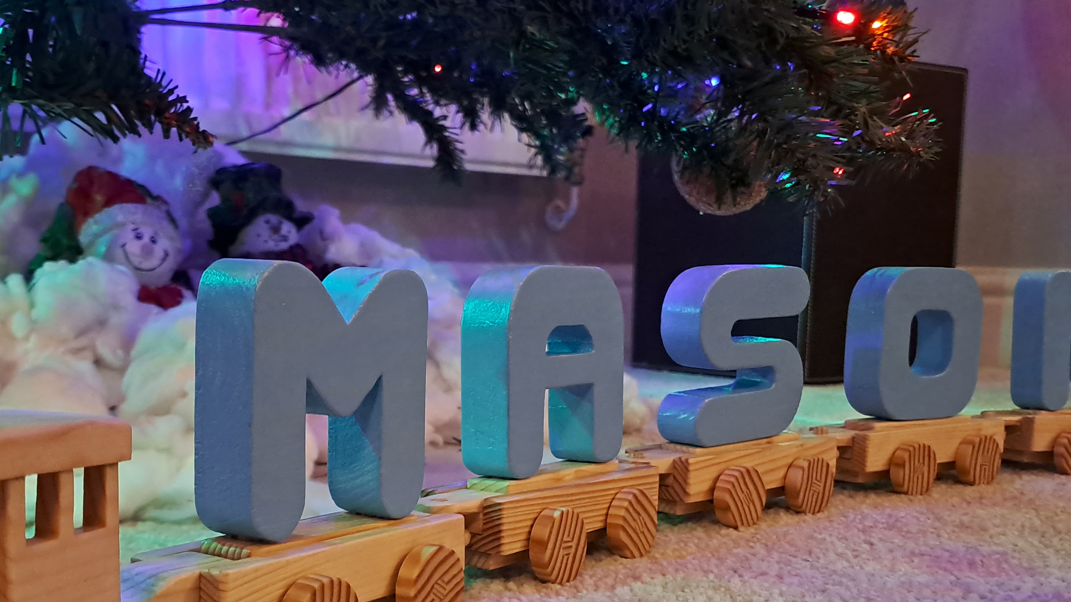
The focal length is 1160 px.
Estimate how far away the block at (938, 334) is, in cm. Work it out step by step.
Edge pixels: (912, 267), (912, 419)
Physical span ≈ 8.9 cm
Apparent span = 419 - 267 = 152 px
Depth = focal length × physical span / apparent span = 1160 × 8.9 / 152 = 67.9 cm
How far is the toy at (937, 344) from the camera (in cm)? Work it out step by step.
Edge pixels: (912, 266), (912, 420)
Physical span ≈ 9.0 cm
Apparent span = 420 - 266 = 154 px
Depth = focal length × physical span / apparent span = 1160 × 9.0 / 154 = 67.8 cm
